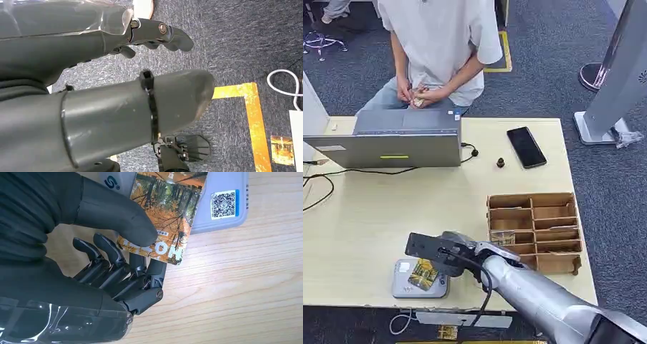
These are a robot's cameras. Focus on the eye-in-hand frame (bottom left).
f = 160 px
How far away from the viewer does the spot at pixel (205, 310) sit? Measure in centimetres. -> 19.8 centimetres
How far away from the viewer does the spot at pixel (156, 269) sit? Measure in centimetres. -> 13.5 centimetres
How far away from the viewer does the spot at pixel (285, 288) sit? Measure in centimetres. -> 19.4 centimetres
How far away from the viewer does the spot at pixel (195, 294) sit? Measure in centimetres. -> 19.0 centimetres
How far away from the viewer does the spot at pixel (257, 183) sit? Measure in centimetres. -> 15.4 centimetres
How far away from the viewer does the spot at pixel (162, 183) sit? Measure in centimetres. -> 12.6 centimetres
